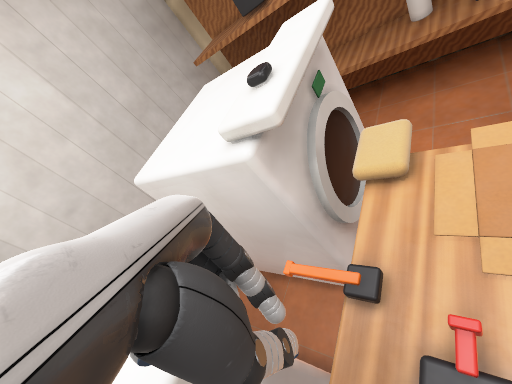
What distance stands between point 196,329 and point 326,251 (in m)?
0.80

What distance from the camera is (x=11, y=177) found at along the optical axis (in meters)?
1.25

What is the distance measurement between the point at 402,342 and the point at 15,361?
38.4 cm

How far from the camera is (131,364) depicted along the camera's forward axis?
28.8 cm

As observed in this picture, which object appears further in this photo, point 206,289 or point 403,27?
point 403,27

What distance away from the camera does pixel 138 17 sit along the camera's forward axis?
70.91 inches

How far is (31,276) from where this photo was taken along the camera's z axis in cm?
6.7

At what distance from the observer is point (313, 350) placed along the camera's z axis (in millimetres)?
1021

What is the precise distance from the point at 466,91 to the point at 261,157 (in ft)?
4.69

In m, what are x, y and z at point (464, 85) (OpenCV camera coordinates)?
(1.150, -0.588, 1.374)

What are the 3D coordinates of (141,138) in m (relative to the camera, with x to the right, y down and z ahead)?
(-0.805, -0.376, 1.752)

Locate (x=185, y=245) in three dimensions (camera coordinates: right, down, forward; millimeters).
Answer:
(-35, 27, 125)

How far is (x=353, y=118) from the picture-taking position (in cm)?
96.6

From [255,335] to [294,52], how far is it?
633 mm

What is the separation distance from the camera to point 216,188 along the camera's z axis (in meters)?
0.74

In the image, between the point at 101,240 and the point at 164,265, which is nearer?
the point at 101,240

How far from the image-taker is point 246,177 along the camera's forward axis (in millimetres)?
629

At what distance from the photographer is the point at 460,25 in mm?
1131

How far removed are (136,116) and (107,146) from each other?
11.89 inches

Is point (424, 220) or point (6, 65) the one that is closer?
point (424, 220)

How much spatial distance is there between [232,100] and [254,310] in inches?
40.92

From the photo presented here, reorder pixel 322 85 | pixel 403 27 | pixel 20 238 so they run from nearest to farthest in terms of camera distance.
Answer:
pixel 322 85 < pixel 20 238 < pixel 403 27

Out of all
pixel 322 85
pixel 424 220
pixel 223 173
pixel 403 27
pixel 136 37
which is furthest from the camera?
pixel 136 37
